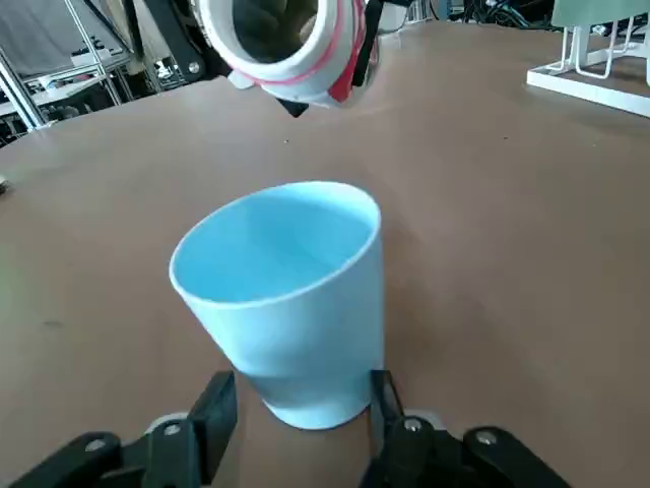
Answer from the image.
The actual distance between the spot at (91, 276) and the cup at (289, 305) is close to 27.6 cm.
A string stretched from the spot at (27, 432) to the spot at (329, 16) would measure 24.2 cm.
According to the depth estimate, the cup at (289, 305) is 11.1 cm from the camera.
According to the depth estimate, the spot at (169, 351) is 22.4 cm from the camera.
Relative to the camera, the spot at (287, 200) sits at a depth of 16.7 cm.
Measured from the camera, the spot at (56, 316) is 27.9 cm away.
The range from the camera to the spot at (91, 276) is 31.9 cm.
